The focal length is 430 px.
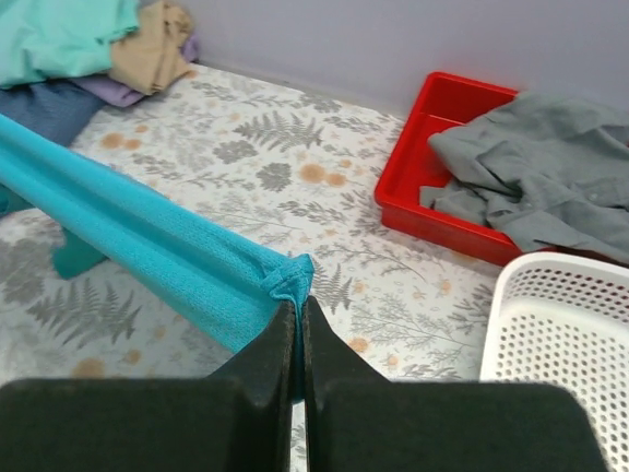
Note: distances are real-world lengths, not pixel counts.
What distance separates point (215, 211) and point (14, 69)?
45.5 centimetres

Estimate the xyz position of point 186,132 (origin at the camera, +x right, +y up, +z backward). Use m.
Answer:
(-0.225, 0.180, -0.749)

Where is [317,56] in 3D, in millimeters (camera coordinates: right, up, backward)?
(5, 320, -774)

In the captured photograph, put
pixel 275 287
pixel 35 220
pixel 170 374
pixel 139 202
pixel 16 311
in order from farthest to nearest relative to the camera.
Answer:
pixel 35 220 → pixel 16 311 → pixel 170 374 → pixel 139 202 → pixel 275 287

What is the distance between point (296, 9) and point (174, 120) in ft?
0.930

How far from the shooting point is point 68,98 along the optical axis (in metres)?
0.734

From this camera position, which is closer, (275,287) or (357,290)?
(275,287)

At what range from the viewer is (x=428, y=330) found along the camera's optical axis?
548 mm

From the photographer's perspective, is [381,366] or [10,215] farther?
[10,215]

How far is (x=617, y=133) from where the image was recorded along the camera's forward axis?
0.634m

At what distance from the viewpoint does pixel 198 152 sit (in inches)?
28.50

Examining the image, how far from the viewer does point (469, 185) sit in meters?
0.631

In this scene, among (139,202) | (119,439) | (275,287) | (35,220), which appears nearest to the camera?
(119,439)

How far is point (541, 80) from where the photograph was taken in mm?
658

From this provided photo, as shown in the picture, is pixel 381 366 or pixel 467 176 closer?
pixel 381 366

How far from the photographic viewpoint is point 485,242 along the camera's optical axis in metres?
0.540

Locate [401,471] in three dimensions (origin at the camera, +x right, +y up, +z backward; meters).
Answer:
(0.006, -0.017, -0.030)

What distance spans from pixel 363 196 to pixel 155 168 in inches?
13.49

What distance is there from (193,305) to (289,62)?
737 mm

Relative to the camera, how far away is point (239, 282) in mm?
154

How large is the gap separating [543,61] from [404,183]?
262 millimetres

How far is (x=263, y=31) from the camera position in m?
0.778

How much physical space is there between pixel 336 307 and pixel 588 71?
492 mm
